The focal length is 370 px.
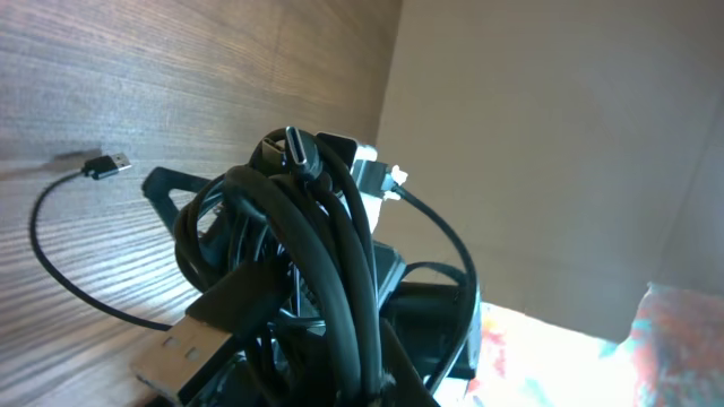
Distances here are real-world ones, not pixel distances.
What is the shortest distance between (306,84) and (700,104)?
0.734 meters

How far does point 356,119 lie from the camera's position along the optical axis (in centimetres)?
75.0

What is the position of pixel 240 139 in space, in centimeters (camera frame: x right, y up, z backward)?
(-14.2, 7.6, -42.6)

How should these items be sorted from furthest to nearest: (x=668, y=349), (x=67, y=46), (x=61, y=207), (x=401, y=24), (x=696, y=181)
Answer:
(x=668, y=349)
(x=401, y=24)
(x=696, y=181)
(x=61, y=207)
(x=67, y=46)

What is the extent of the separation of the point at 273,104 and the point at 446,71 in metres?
0.516

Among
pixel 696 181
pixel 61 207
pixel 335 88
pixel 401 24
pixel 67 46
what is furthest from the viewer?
pixel 401 24

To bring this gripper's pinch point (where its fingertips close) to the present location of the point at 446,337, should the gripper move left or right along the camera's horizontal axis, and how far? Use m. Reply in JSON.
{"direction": "right", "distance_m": 0.057}

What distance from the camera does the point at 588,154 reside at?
2.503ft

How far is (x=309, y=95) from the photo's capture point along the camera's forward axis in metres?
0.549

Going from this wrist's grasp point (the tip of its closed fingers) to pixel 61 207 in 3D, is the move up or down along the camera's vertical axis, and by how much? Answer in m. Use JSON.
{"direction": "up", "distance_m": 0.032}

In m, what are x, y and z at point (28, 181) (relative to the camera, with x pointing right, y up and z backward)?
(-0.219, 0.015, -0.238)

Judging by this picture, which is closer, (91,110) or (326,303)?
(326,303)

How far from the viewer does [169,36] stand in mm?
306

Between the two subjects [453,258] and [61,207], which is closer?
[61,207]

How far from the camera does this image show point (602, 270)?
2.578 feet

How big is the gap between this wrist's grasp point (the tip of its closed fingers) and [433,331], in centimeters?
16.9

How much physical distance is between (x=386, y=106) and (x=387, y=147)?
100mm

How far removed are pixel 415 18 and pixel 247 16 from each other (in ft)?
1.879

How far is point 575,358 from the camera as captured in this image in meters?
2.184

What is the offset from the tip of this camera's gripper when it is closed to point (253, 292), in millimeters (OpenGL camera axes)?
(-31, 8, -12)

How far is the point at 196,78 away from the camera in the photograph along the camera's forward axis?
1.131 ft

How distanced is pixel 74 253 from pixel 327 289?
289mm

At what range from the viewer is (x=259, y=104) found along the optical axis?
44.4 cm

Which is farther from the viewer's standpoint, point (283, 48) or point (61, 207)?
point (283, 48)

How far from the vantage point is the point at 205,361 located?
0.090 metres

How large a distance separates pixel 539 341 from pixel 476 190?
1.845 m

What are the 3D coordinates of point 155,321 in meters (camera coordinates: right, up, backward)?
(-0.211, -0.119, -0.370)
